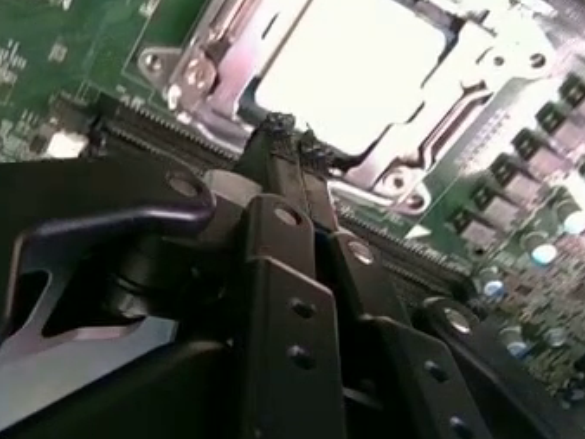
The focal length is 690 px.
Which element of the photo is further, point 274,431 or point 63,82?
point 63,82

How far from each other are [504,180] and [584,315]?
0.07 metres

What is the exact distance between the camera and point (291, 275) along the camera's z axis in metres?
0.10

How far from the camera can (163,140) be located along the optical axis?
8.18 inches

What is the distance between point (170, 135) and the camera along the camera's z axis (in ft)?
0.68

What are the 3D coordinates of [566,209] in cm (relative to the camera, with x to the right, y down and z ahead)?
(8.6, -0.3, 22.6)

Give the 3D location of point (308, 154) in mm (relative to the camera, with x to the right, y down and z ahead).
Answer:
(3, -15, 157)

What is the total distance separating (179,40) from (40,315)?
0.387 ft

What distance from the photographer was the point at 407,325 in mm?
111

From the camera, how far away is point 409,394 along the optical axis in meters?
0.09

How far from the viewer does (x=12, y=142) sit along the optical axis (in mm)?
208

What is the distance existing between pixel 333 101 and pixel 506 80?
0.05m

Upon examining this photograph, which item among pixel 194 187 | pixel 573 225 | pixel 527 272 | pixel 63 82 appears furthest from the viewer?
pixel 527 272

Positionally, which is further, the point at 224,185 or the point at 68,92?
the point at 68,92

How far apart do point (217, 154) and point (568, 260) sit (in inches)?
4.96

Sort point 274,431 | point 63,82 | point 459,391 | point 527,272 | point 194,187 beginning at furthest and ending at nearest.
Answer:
point 527,272
point 63,82
point 194,187
point 459,391
point 274,431

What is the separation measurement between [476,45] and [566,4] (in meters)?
0.03

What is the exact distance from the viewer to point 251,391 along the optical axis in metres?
0.07

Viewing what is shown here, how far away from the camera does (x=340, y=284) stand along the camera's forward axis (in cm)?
11.5

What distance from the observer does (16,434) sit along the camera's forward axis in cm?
6.3

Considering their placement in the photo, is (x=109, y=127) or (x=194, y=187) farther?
(x=109, y=127)

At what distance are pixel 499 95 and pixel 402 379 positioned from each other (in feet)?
0.45

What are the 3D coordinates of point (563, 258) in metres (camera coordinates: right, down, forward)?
(0.092, 0.013, 0.244)
